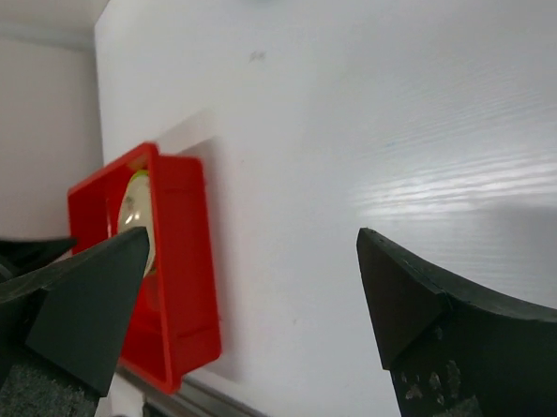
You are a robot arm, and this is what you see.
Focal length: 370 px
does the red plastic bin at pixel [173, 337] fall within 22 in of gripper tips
Yes
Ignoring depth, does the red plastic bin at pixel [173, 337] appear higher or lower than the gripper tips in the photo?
Lower
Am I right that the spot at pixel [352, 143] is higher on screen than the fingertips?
Yes
